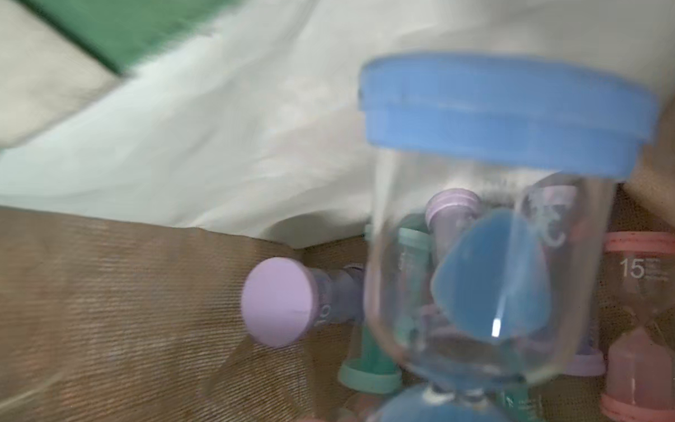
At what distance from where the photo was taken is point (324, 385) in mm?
280

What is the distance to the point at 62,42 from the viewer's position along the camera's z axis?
0.301ft

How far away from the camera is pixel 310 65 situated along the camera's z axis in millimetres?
112

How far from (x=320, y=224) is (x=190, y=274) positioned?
0.077 metres

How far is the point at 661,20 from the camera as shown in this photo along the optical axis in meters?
0.091

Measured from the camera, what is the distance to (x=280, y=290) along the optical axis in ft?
0.652

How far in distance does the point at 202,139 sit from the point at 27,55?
0.045 metres

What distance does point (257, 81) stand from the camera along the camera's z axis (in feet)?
0.371

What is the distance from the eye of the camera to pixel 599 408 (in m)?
0.189

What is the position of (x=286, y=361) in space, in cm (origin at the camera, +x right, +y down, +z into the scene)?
(-3.4, 10.2, 27.7)

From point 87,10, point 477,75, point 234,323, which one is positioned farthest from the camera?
point 234,323

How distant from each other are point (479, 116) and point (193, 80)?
7.9 cm

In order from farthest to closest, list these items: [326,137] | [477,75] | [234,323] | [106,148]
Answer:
[234,323] > [326,137] > [106,148] > [477,75]

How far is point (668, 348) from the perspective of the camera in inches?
6.75

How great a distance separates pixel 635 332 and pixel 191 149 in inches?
9.21

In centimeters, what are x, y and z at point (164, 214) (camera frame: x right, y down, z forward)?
(-7.1, 0.2, 18.0)

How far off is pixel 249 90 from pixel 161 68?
0.071 feet

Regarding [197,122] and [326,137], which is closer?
[197,122]

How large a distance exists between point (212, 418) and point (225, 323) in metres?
0.048

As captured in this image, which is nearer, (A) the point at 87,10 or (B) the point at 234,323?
(A) the point at 87,10

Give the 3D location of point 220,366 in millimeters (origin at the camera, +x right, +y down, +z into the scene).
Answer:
(-64, 84, 226)

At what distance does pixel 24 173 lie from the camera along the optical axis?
12.4 cm

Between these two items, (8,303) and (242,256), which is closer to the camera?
(8,303)
